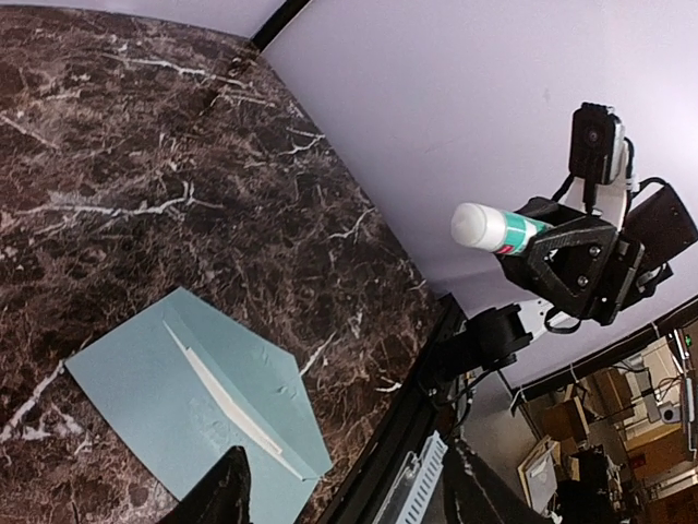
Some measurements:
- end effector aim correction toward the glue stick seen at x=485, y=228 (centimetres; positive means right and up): +6.3, +3.6
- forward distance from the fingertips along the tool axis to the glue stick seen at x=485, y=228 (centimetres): 9.0
